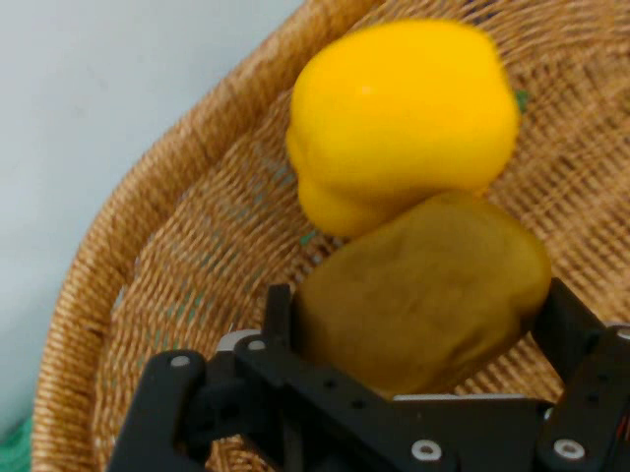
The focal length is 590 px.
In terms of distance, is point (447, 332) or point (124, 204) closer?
point (447, 332)

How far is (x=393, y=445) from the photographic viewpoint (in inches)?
3.75

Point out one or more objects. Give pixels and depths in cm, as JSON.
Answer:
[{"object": "yellow pepper", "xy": [399, 118], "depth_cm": 17.6}]

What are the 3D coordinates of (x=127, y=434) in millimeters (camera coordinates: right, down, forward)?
(-33, 35, 107)

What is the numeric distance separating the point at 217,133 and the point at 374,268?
0.087 meters

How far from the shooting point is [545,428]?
3.93 inches

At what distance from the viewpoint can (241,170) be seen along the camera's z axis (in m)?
0.235

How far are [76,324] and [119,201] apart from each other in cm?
4.5

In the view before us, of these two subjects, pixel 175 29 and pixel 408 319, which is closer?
pixel 408 319

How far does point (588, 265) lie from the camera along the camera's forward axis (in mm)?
237

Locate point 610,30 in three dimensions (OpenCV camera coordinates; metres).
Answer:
(0.128, -0.089, 0.260)

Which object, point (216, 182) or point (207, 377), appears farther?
point (216, 182)

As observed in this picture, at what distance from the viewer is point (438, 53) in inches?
7.03

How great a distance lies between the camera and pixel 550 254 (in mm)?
240

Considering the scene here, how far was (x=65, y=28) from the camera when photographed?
330 millimetres

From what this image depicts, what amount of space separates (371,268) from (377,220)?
3.3 centimetres

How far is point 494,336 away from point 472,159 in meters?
0.054

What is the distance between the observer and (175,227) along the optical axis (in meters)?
0.229
